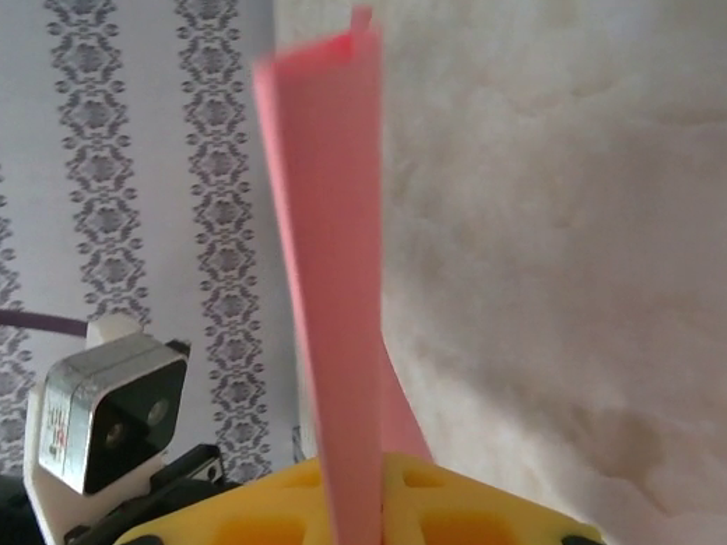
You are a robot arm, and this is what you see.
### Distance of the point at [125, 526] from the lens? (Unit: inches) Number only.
7.6

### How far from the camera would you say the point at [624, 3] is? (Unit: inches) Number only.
6.3

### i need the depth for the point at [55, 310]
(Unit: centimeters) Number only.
63.1

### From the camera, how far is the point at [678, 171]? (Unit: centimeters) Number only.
14.8

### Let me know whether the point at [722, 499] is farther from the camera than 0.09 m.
Yes

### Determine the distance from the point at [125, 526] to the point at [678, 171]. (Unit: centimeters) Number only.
21.1

